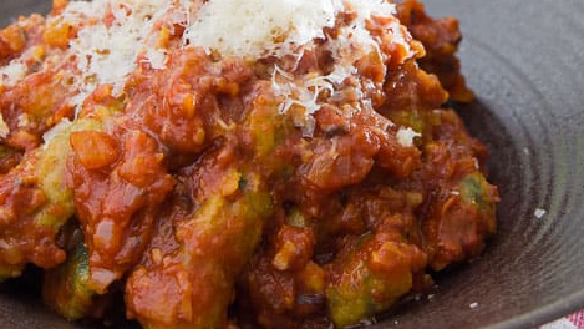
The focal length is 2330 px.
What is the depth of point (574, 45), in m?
0.601
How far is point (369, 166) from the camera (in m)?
0.538
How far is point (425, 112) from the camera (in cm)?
56.7
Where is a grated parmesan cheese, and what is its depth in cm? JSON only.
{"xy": [233, 10], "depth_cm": 55.0}
